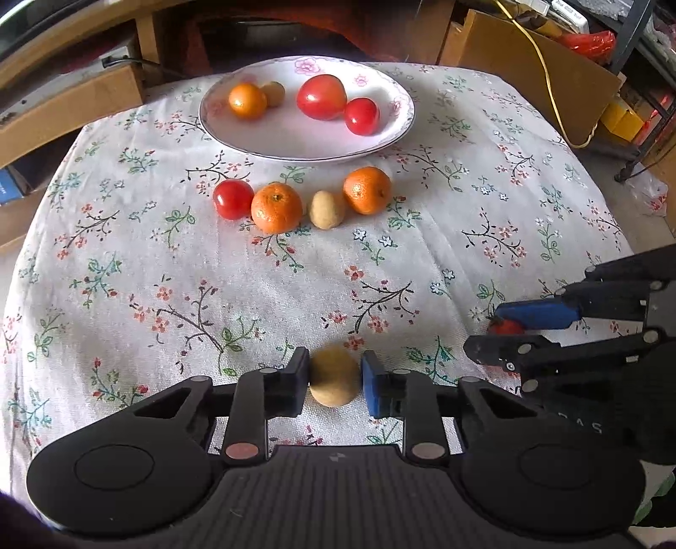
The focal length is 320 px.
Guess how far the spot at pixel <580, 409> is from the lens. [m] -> About 0.086 meters
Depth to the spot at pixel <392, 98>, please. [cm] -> About 25.4 centimeters
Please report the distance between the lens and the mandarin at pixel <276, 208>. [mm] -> About 186 millimeters
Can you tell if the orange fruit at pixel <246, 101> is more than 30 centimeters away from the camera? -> No
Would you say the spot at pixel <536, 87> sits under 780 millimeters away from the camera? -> Yes
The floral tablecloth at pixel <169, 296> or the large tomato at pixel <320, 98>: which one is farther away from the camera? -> The large tomato
